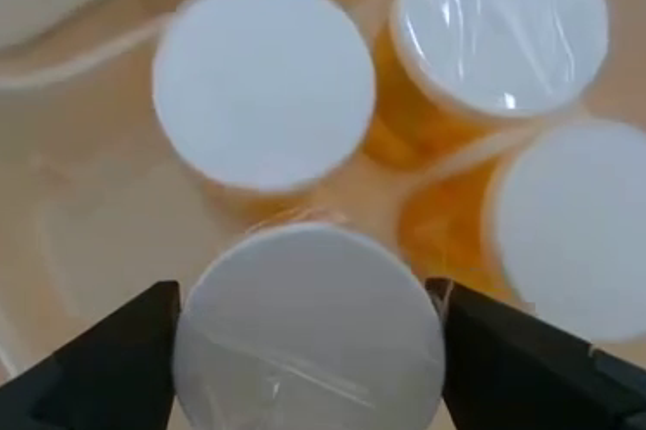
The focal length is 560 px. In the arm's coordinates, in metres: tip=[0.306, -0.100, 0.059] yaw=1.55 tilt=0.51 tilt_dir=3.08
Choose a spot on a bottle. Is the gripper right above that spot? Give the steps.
Bottle: at (310, 354)
Spot straight below the gripper: (310, 304)
Offset right in the image ≈ -0.003 m
Offset up in the image ≈ -0.007 m
Image right, in the arm's axes = (cos(yaw), sin(yaw)) = (cos(1.55), sin(1.55)) = (0.021, 1.000)
Image up, in the arm's axes = (-sin(yaw), cos(yaw)) = (-1.000, 0.021)
Move = offset right * image right + offset up * image up = -0.003 * (0.021, 1.000) + (-0.007) * (-1.000, 0.021) = (0.007, -0.003) m
Target = tip + move = (0.306, -0.100) + (0.007, -0.003) = (0.313, -0.103) m
Distance to move = sqrt(0.007^2 + (-0.003)^2) = 0.008 m
Lined up (within 0.02 m)? 0.008 < 0.02, so yes
